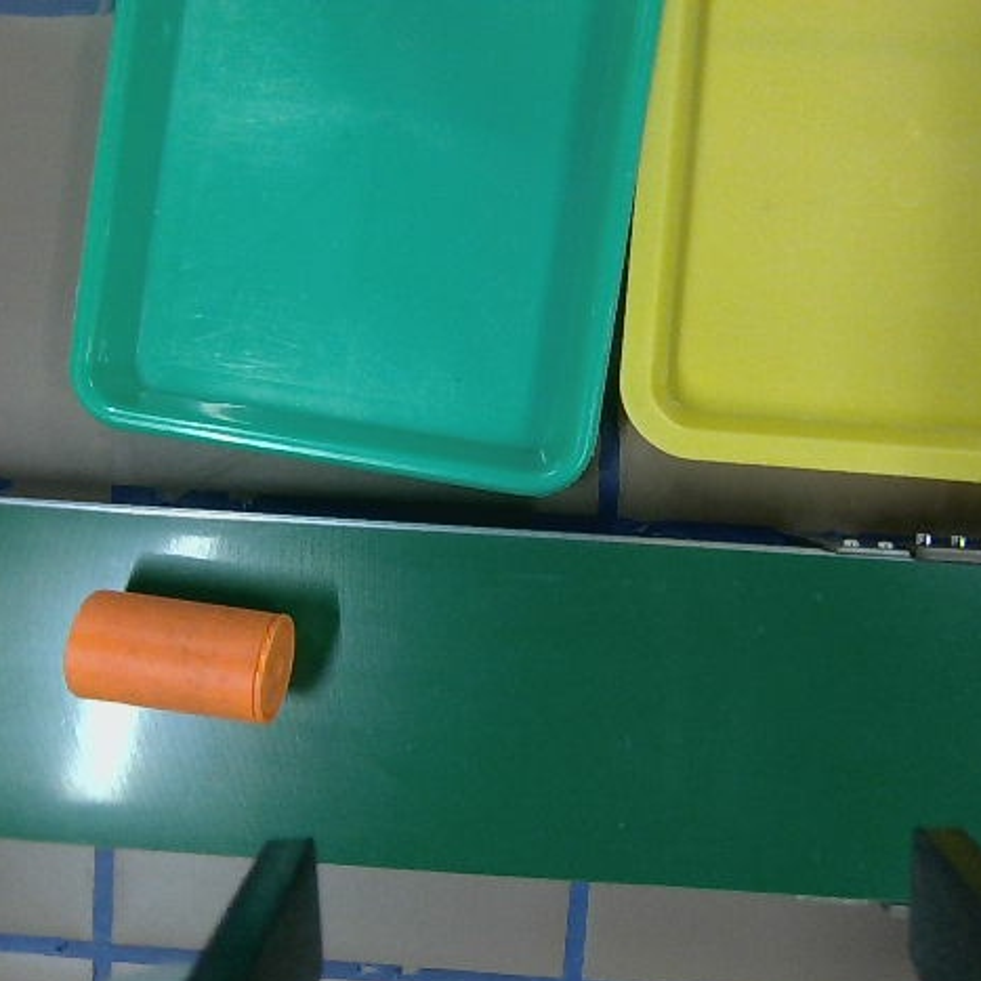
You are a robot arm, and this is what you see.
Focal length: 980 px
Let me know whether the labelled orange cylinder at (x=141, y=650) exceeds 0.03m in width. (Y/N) Y
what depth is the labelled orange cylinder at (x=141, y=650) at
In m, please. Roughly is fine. 0.40m, roughly.
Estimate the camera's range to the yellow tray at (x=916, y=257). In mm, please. It's 469mm away.
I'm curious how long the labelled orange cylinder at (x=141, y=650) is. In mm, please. close to 89mm
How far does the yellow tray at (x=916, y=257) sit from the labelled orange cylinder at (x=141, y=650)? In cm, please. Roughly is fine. 39cm
